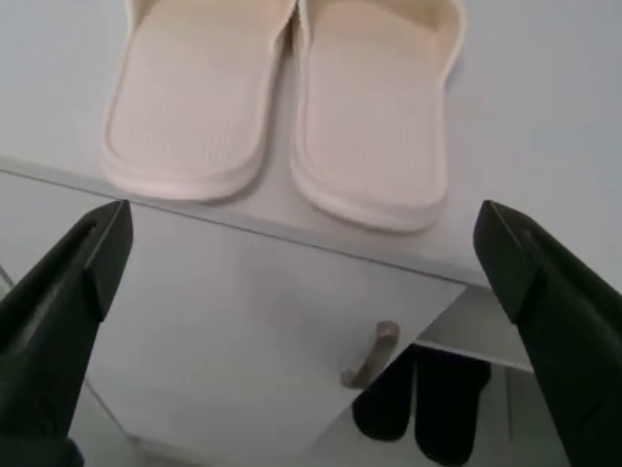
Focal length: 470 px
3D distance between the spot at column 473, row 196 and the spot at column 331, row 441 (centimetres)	58.2
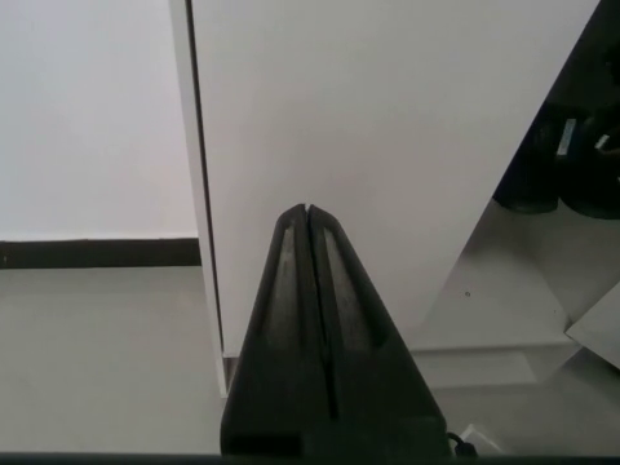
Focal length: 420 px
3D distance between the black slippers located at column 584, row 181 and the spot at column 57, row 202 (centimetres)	61.9
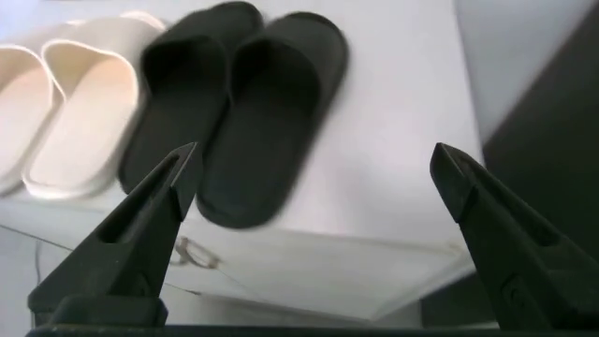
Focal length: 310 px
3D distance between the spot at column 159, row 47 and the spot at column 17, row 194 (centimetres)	19.6
